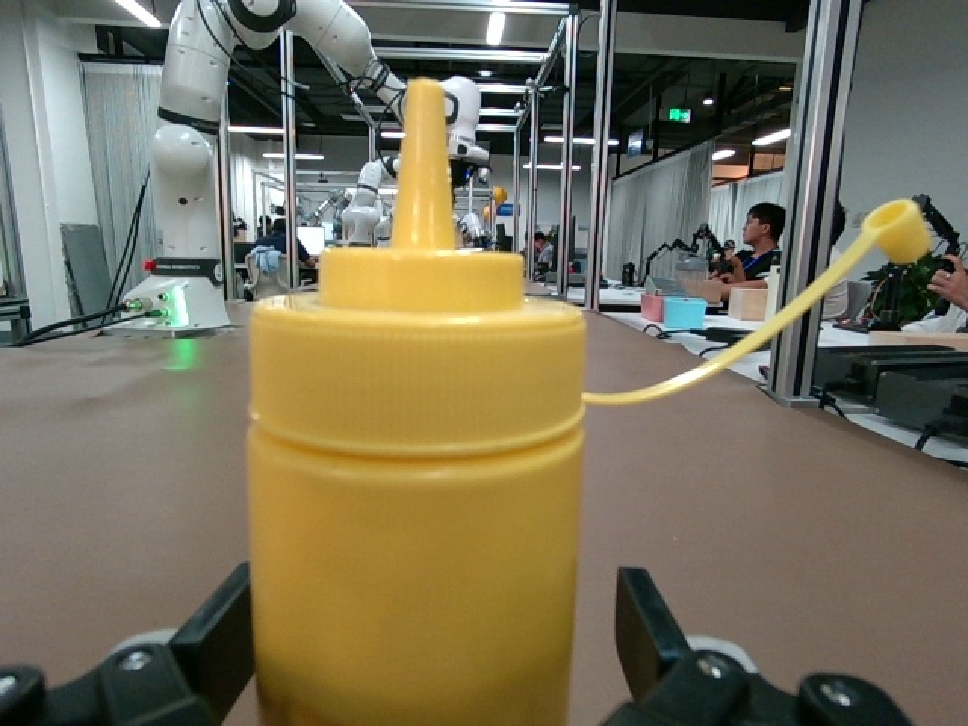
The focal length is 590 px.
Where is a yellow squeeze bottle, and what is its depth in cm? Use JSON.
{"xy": [415, 431], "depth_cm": 8.8}
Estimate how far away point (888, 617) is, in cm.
28.7
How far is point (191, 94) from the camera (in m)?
1.106
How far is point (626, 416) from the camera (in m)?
0.641
